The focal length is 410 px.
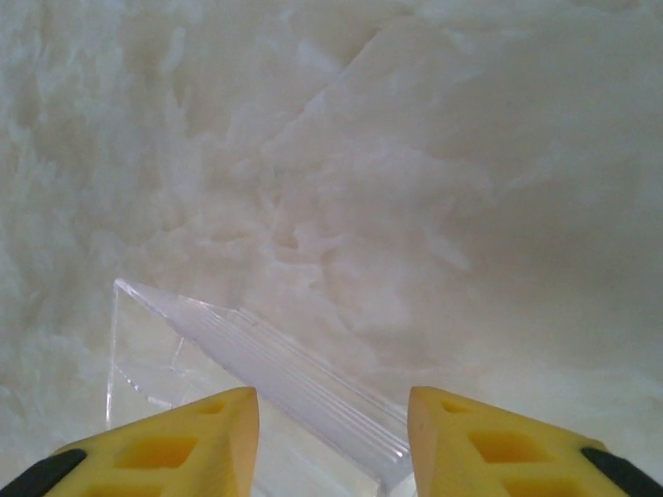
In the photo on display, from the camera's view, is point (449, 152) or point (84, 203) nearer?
point (449, 152)

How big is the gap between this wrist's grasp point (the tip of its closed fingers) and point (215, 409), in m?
0.027

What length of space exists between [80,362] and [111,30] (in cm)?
20.2

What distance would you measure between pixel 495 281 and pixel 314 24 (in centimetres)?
12.4

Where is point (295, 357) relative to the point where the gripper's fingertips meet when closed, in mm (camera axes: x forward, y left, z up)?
(78, 16, -9)

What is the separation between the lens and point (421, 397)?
0.084 m

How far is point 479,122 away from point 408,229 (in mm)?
42

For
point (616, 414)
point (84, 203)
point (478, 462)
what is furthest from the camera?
point (84, 203)

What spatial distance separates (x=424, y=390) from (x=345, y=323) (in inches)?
2.90

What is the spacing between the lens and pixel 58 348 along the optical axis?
266 mm

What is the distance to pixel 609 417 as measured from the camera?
0.382ft

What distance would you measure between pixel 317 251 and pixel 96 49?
0.198 meters

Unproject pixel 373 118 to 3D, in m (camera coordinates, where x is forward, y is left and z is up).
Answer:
(0.153, -0.016, 0.051)

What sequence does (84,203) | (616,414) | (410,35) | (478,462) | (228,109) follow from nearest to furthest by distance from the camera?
(478,462), (616,414), (410,35), (228,109), (84,203)

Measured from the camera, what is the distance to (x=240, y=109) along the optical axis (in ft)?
0.610

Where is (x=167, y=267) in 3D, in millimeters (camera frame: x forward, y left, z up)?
(212, 86, -8)

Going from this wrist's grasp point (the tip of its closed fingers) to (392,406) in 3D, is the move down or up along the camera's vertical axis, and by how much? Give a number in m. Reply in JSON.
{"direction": "down", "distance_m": 0.021}

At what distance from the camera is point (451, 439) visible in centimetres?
6.7

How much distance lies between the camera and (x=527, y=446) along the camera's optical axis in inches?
2.70

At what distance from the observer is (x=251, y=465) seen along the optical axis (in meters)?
0.087

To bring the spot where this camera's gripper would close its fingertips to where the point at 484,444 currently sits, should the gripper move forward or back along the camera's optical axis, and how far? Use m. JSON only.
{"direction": "back", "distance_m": 0.022}

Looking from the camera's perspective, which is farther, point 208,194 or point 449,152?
point 208,194

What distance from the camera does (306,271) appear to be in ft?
0.553

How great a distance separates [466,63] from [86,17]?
0.241m

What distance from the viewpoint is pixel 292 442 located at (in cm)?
17.2

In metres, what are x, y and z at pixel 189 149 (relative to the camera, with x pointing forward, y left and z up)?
(0.203, 0.071, 0.052)

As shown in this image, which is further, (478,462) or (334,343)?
(334,343)
